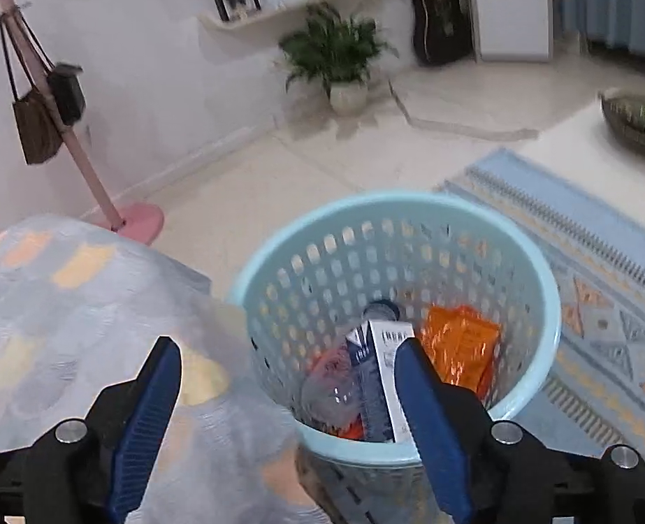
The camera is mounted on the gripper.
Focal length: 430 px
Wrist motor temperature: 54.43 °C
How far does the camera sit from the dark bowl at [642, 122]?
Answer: The dark bowl at [642, 122] sits 0.76 m from the camera.
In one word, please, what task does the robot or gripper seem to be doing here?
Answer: Tidying
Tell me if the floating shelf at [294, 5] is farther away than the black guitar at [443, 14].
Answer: nope
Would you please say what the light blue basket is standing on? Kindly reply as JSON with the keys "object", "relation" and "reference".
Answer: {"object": "light blue basket", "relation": "on", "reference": "patterned rug"}
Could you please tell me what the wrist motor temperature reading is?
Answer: 54.43 °C
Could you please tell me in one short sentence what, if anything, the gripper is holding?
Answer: The gripper is not holding anything.
